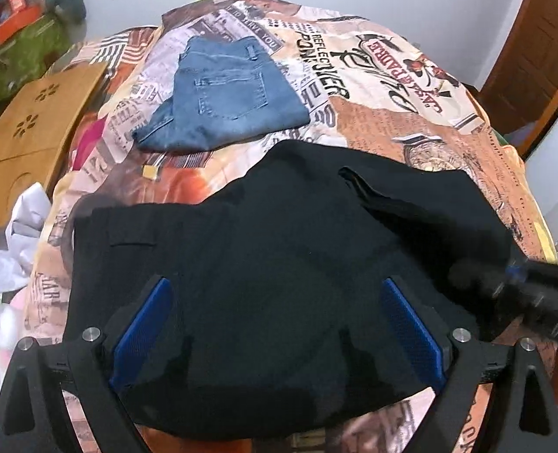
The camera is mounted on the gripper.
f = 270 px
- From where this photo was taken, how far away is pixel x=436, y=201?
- The range from the camera to pixel x=436, y=201 is 24.1 centimeters.
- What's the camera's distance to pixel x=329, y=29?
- In camera coordinates, pixel x=329, y=29 has a depth of 56.0 centimeters.
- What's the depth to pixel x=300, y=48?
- Relative to the camera, pixel x=300, y=48 sits at a depth of 51.8 centimeters.
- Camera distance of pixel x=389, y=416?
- From where the picture was taken, pixel x=389, y=416 is about 12.5 centimeters away.
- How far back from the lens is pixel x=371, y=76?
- From where the picture was taken, pixel x=371, y=76 is about 42.5 centimeters away.
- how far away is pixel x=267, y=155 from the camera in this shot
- The range from the camera to pixel x=267, y=155 is 27.2 centimeters.
